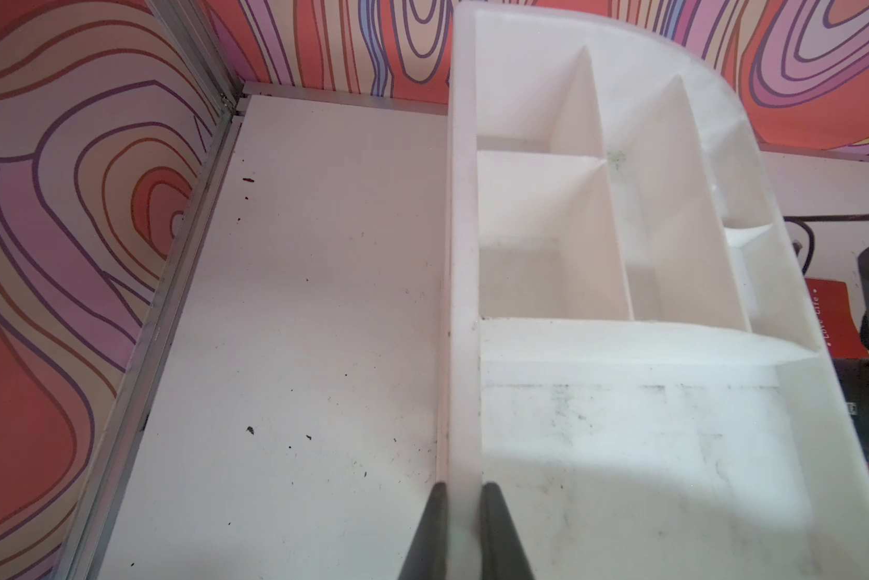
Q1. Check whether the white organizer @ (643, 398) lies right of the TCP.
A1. Yes.

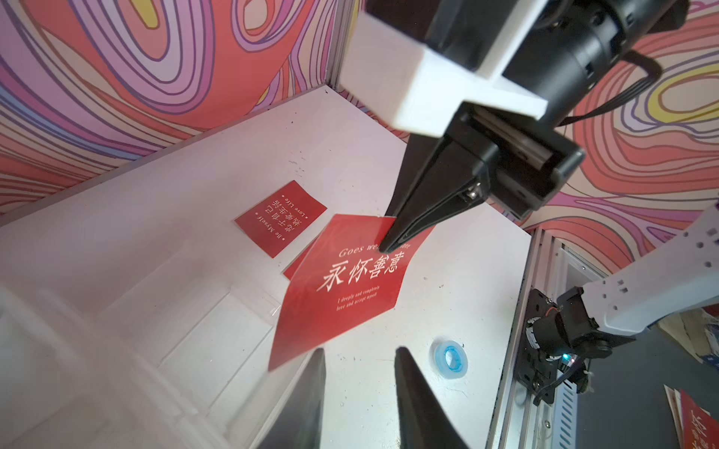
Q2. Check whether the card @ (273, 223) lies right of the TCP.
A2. No.

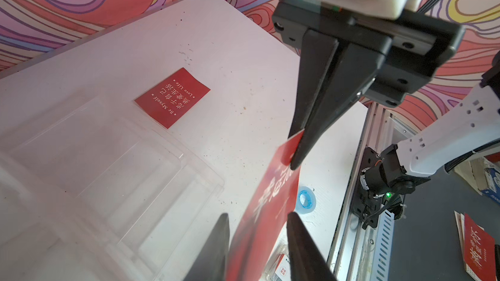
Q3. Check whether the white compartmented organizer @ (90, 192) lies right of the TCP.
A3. No.

